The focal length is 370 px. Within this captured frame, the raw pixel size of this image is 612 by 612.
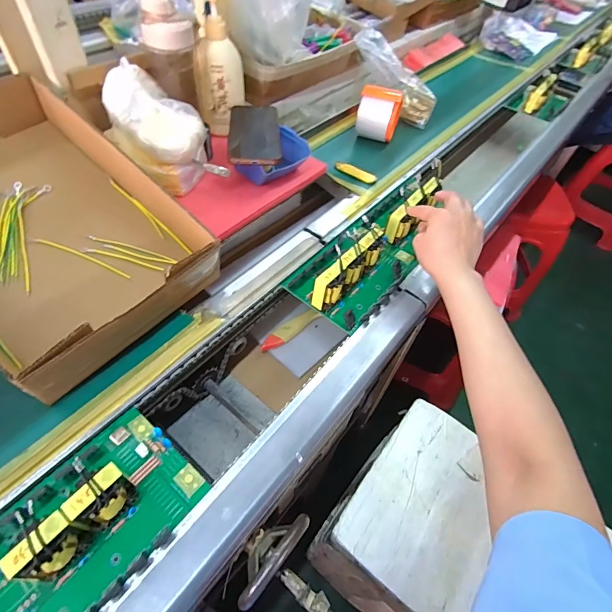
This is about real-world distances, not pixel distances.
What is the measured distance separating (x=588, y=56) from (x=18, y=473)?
1691 mm

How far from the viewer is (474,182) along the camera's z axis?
896 mm

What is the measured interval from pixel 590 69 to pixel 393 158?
1257 millimetres

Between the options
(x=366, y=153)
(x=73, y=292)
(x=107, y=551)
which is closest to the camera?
(x=107, y=551)

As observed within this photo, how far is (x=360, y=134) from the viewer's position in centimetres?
74.7

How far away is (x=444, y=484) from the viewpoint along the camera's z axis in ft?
1.975

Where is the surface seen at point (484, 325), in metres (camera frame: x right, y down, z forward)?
(0.176, 0.019, 0.367)

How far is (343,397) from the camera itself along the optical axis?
1.362 ft

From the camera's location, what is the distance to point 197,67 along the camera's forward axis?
1.904 feet

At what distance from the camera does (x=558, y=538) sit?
0.743 feet

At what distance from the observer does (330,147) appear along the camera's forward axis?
74.2cm

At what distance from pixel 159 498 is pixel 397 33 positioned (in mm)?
1230

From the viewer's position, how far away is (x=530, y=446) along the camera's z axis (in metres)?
0.289

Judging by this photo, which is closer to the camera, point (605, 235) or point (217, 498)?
point (217, 498)

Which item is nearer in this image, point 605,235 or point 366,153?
point 366,153

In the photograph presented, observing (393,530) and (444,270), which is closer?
(444,270)

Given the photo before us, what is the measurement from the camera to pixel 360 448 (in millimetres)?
1050

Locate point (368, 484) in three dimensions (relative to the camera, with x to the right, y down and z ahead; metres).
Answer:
(0.099, 0.284, 0.593)

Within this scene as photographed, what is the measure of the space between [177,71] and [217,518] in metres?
0.594

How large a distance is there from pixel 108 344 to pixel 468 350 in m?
0.366

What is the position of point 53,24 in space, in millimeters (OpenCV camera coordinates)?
(-311, -346, 458)

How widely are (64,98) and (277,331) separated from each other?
0.431 m

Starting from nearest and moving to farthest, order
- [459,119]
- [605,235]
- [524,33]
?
1. [459,119]
2. [524,33]
3. [605,235]
